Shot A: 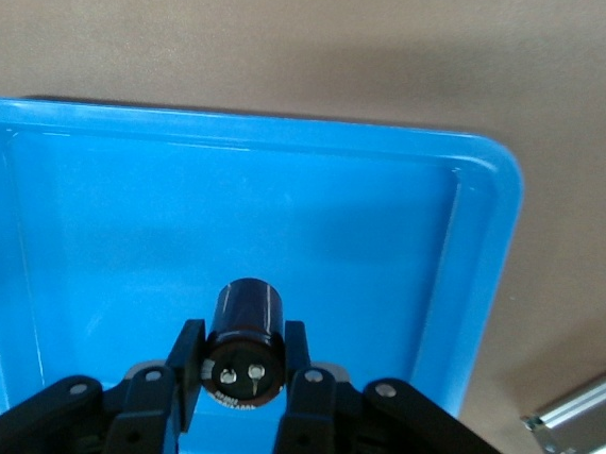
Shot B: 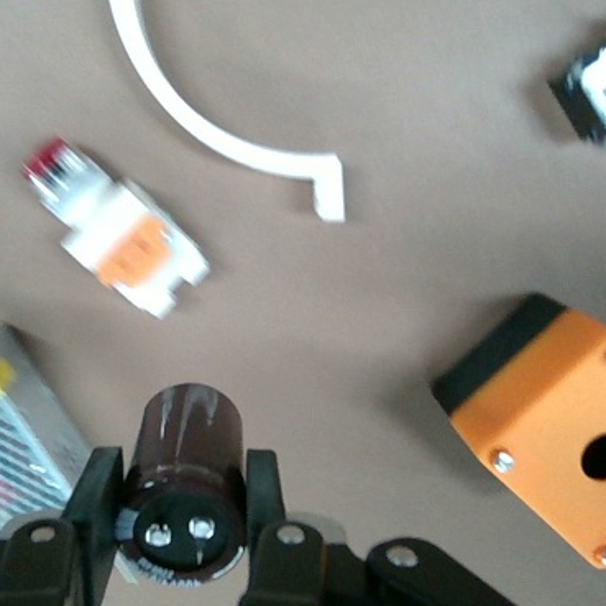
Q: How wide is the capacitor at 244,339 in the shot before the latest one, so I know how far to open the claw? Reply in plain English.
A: The capacitor at 244,339 in the shot before the latest one is approximately 2.7cm in width.
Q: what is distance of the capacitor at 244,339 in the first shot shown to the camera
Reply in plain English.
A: The distance from the camera to the capacitor at 244,339 in the first shot shown is 13.8cm.
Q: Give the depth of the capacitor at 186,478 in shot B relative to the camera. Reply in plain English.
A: The camera sees the capacitor at 186,478 in shot B at a depth of 13.7cm.
